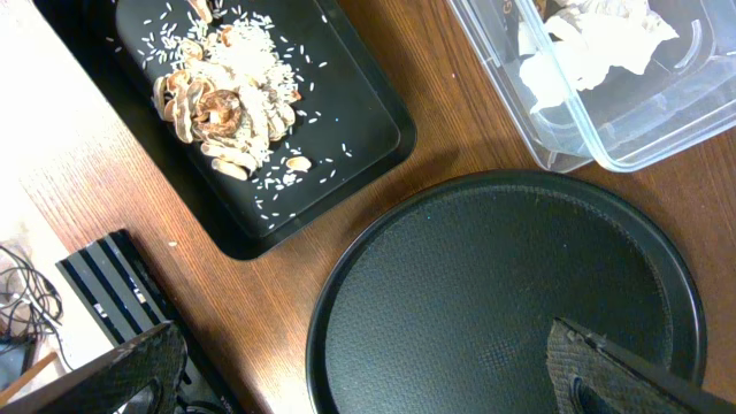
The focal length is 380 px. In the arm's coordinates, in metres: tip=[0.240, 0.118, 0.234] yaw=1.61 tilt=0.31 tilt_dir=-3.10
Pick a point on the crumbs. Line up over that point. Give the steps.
Crumbs: at (224, 104)
Going straight down, the gripper lands at: (368, 205)
Offset right in the image ≈ -0.119 m
Offset up in the image ≈ 0.086 m
Image right, in the arm's axes = (cos(yaw), sin(yaw)) = (cos(1.61), sin(1.61)) = (-0.039, 0.999)
Image up, in the arm's axes = (-sin(yaw), cos(yaw)) = (-0.999, -0.039)
Move = offset right × image right + offset up × image up = -0.119 × (-0.039, 0.999) + 0.086 × (-0.999, -0.039) = (-0.081, -0.122) m
Goal = tip + move = (0.240, 0.118) + (-0.081, -0.122) = (0.159, -0.004) m
Length of the move = √((-0.081)² + (-0.122)²) = 0.146 m
Lined up already (within 0.02 m)? 0.146 ≥ 0.02, so no
